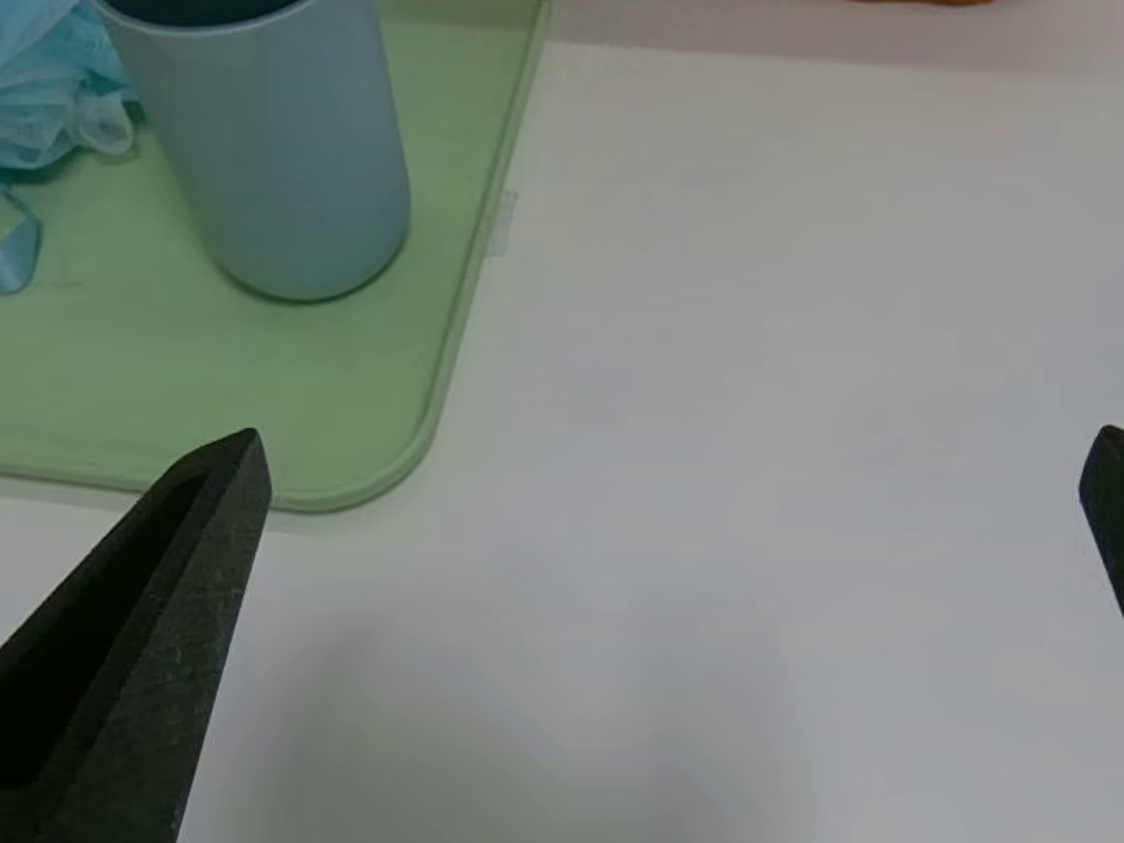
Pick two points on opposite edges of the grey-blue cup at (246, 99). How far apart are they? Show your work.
Real span ≈ 6.3 cm
Opposite edges: (149, 117), (387, 74)
Span in the image = sqrt((387 - 149)^2 + (117 - 74)^2) = 242 px
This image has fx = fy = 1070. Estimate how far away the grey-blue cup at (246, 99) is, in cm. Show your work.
Depth = focal length * real span / span in the image = 1070 * 6.3 / 242 = 27.9 cm
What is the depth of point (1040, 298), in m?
0.338
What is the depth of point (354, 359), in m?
0.327
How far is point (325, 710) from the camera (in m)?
0.274
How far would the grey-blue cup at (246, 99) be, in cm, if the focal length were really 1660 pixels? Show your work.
Depth = focal length * real span / span in the image = 1660 * 6.3 / 242 = 43.2 cm
